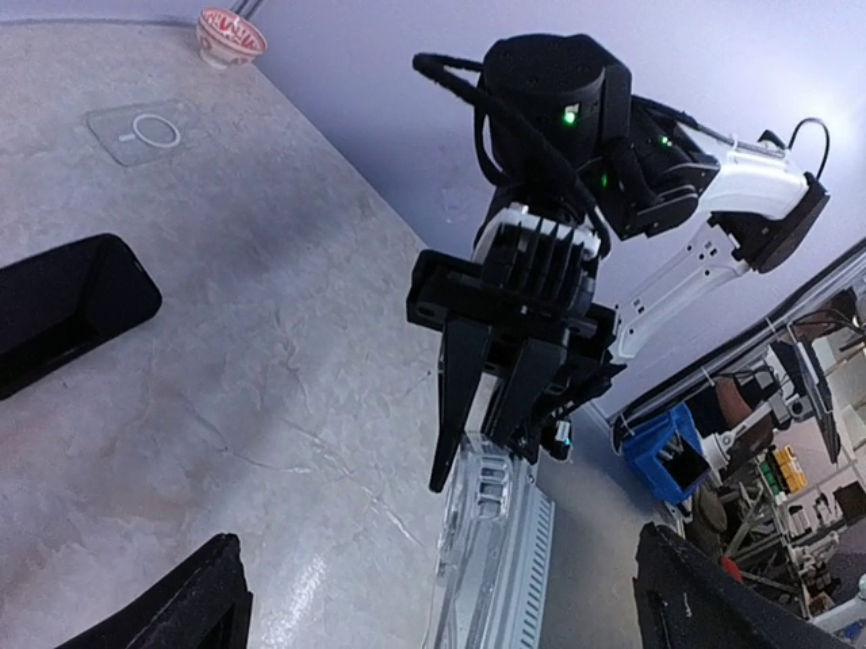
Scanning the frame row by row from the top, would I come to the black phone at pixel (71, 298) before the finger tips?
Yes
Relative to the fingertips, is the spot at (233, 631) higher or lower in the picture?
Lower
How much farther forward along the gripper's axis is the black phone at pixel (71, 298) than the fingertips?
0.164 m
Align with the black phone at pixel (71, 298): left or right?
Left
